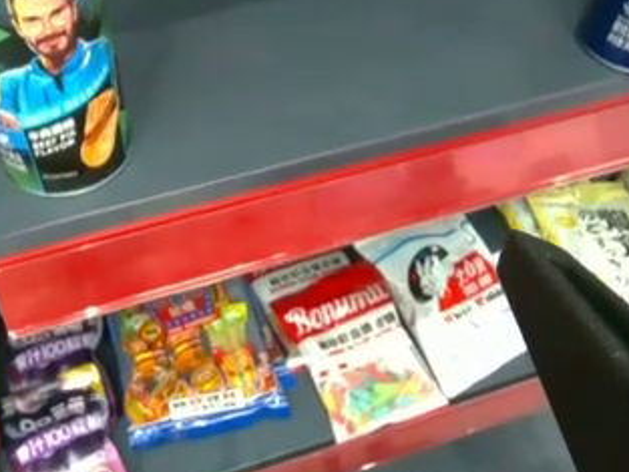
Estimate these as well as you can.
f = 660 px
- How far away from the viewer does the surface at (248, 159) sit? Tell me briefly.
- About 319 millimeters.
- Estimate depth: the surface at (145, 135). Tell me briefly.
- Roughly 325 millimeters.
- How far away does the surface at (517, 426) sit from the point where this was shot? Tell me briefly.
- Around 1103 millimeters.
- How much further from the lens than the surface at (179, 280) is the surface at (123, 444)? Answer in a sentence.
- The surface at (123, 444) is 305 millimeters farther back.
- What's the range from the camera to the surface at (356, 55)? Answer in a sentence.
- I'd say 378 millimeters.
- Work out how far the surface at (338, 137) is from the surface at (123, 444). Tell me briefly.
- About 422 millimeters apart.
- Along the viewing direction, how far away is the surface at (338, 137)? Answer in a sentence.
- I'd estimate 332 millimeters.
